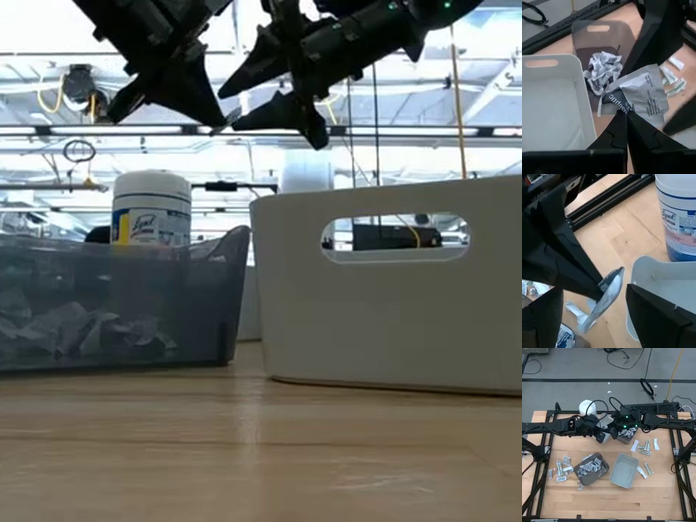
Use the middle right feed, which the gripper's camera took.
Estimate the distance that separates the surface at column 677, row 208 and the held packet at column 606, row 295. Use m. Just about 0.166 metres.
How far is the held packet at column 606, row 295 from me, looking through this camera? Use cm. Maybe 11.1 centimetres.
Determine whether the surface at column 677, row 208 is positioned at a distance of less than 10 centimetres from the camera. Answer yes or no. no
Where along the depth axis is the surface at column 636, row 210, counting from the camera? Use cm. The depth is 48.6 centimetres.
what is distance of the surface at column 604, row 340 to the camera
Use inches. Roughly 12.9 inches.
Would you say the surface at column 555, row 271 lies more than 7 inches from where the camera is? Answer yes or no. no
